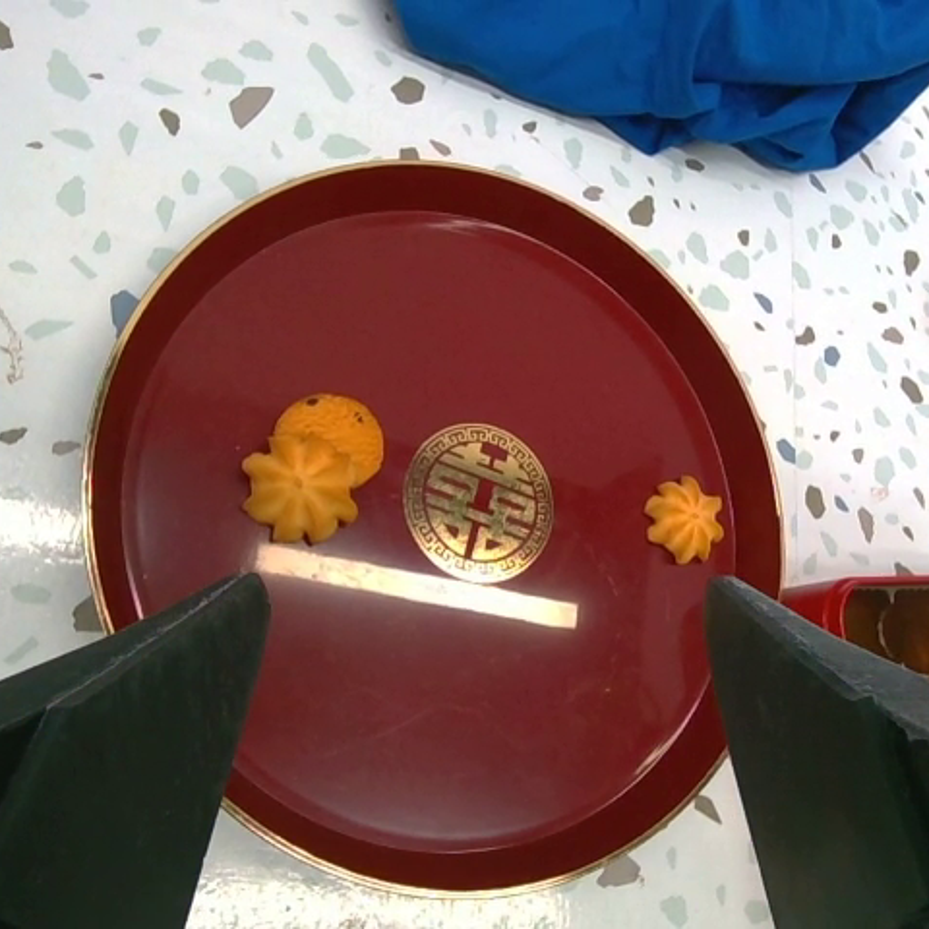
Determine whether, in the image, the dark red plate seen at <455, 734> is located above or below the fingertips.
below

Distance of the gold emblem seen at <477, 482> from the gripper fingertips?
183mm

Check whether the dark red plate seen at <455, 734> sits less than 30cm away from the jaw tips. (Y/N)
Y

